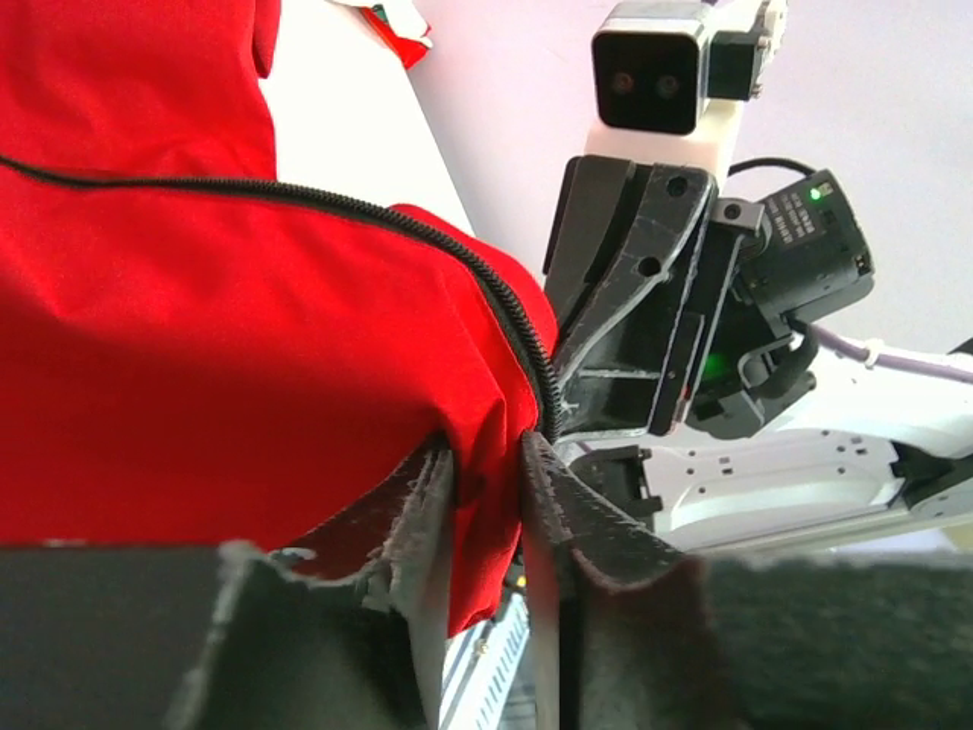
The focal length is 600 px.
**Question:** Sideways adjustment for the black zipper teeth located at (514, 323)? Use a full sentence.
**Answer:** Measured sideways from the fingers, the position of the black zipper teeth located at (514, 323) is 7 mm to the right.

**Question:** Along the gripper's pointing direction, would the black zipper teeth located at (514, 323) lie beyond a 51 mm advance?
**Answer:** No

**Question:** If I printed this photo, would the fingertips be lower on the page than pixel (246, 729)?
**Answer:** No.

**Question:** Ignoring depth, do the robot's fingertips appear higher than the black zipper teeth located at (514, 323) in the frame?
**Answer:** No.

